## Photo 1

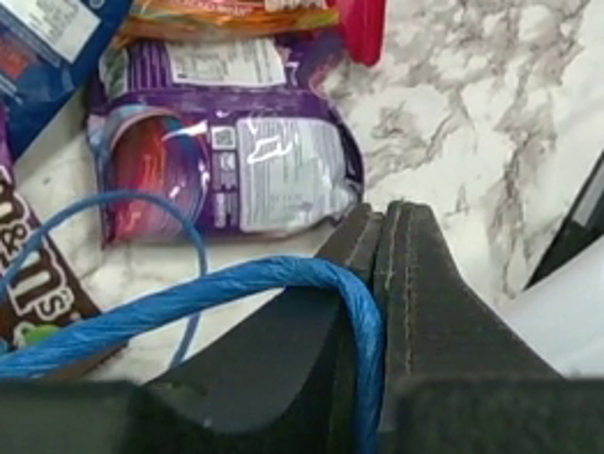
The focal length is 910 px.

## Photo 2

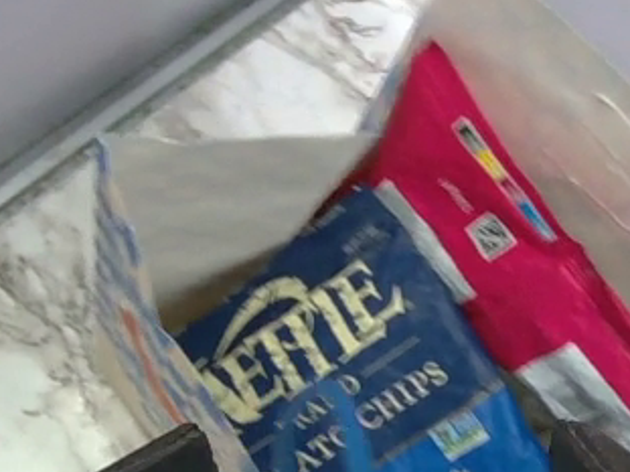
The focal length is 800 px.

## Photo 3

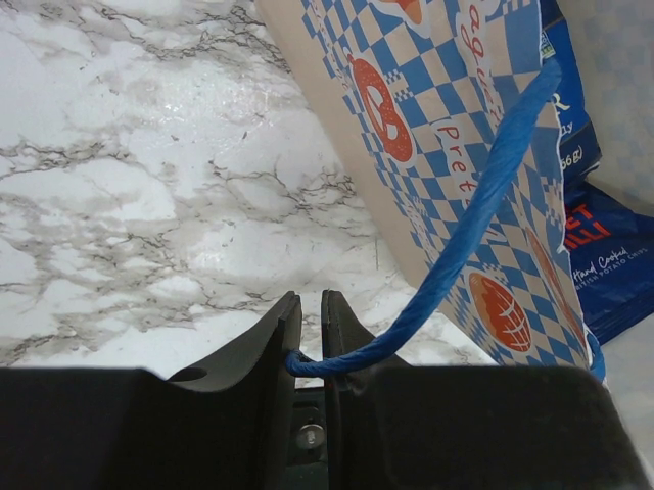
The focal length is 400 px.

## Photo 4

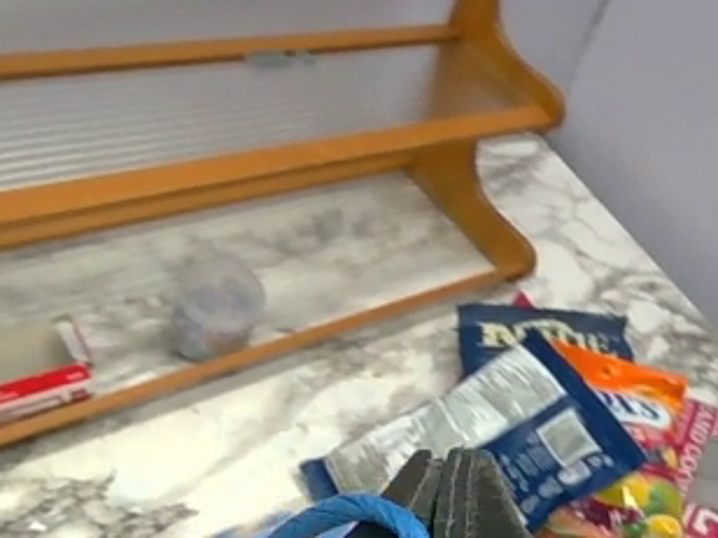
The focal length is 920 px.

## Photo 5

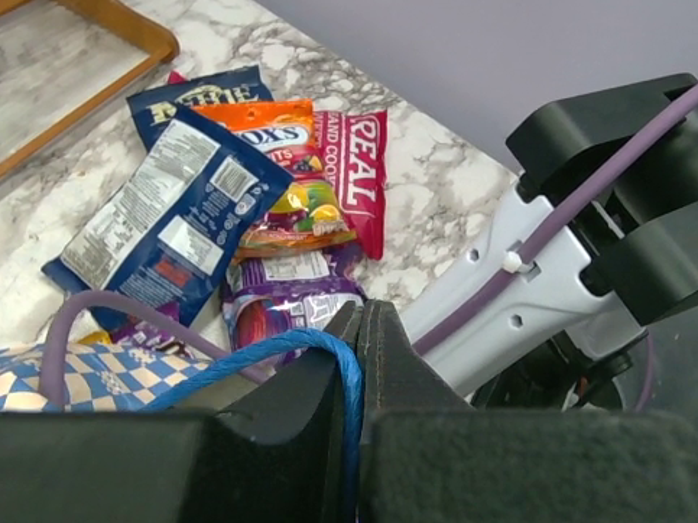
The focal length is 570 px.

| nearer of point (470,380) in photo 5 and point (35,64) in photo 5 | Point (470,380) in photo 5 |
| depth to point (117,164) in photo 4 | 579 mm |
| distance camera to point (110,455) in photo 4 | 600 mm |
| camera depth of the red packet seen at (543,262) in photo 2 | 297 mm |
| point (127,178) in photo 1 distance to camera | 444 mm |
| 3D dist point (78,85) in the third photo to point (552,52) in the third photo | 329 mm |
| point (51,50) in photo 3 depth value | 290 mm |
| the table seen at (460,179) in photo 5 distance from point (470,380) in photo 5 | 488 mm |
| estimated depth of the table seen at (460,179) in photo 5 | 716 mm |
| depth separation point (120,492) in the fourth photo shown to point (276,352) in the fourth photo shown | 94 mm |
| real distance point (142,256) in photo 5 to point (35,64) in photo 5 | 306 mm |
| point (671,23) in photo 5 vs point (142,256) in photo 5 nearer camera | Point (142,256) in photo 5 |
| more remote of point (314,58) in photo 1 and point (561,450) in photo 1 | Point (314,58) in photo 1 |
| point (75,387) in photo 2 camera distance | 456 mm |
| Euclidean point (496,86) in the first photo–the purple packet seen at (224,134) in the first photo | 213 mm |
